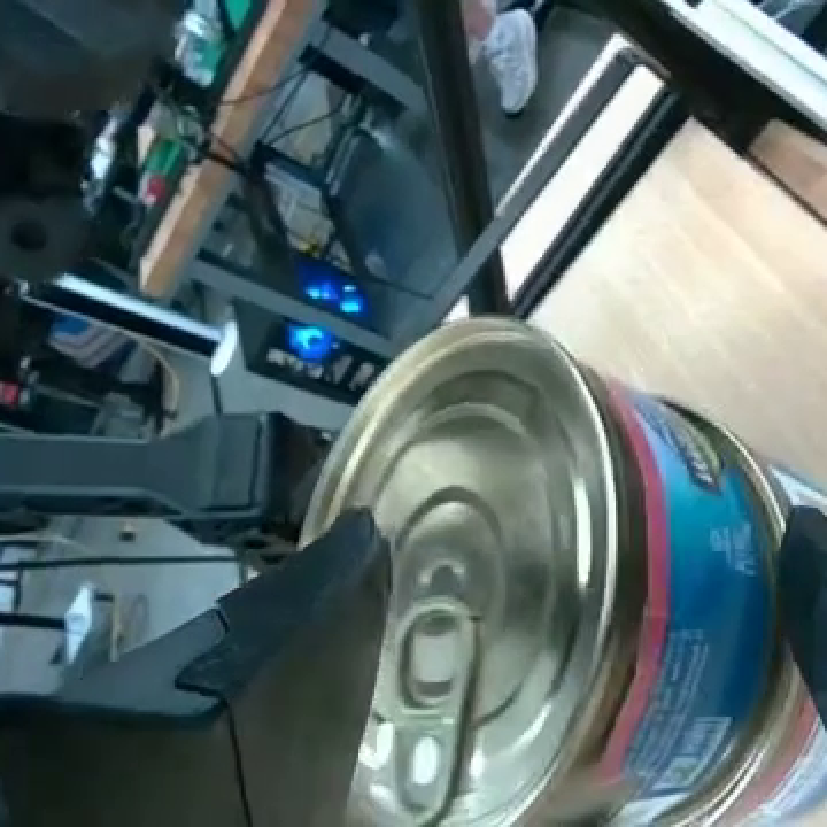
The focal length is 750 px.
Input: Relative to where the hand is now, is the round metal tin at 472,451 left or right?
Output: left
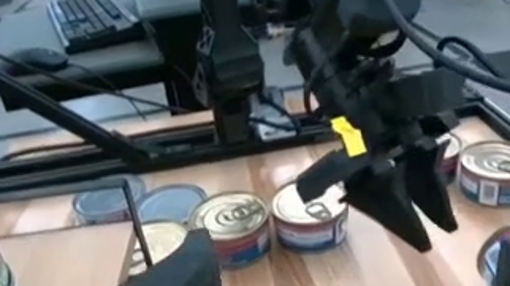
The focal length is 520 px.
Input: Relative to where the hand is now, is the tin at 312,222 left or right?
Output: left
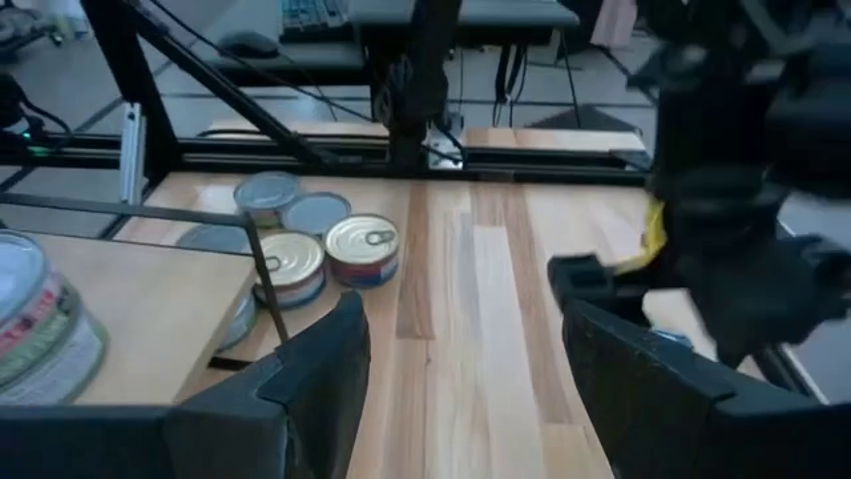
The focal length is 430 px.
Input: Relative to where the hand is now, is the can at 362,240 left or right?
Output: left
